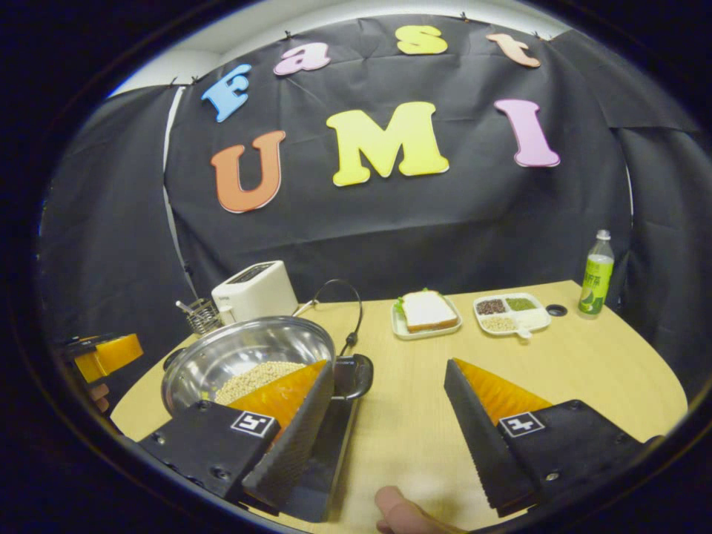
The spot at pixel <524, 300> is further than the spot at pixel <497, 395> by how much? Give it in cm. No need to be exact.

38 centimeters

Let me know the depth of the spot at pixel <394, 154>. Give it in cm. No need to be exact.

66 centimeters

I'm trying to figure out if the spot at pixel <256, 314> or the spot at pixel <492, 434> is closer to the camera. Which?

the spot at pixel <492, 434>

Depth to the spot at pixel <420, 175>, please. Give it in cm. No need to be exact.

66 centimeters

